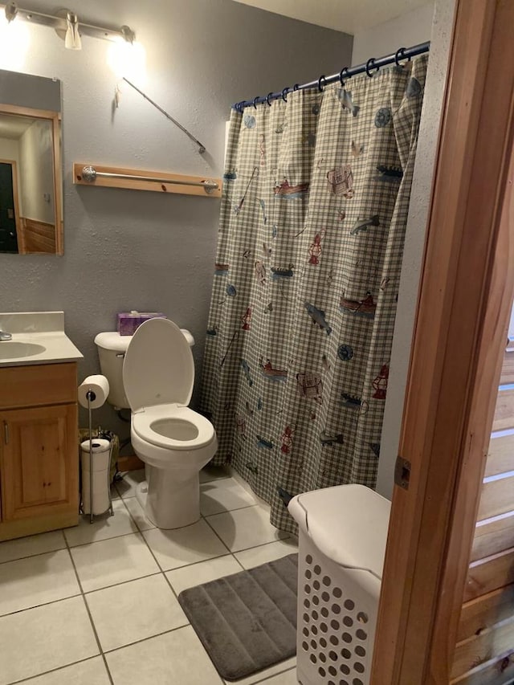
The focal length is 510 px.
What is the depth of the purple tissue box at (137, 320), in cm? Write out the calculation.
Opposite edges: (117, 317), (164, 317)
Actual span ≈ 25.1 cm
Span in the image = 164 − 117 = 47 px
Depth = focal length × actual span ÷ span in the image = 510 × 25.1 ÷ 47 = 272.4 cm
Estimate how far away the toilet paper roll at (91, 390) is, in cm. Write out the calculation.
Opposite edges: (94, 374), (94, 409)
Actual span ≈ 15.6 cm
Span in the image = 409 − 374 = 35 px
Depth = focal length × actual span ÷ span in the image = 510 × 15.6 ÷ 35 = 227.3 cm
